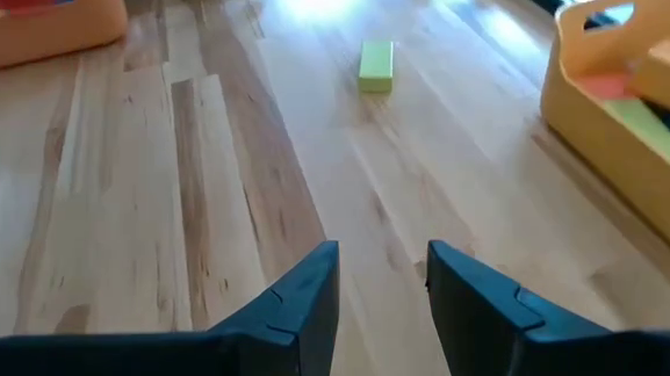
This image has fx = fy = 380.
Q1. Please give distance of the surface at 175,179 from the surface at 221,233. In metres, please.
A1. approx 0.065 metres

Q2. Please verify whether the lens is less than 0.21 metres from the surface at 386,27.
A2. no

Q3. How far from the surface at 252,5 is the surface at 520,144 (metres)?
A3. roughly 0.345 metres

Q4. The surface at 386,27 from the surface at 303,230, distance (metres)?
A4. It's about 0.266 metres.

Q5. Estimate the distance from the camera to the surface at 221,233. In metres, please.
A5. 0.250 metres.

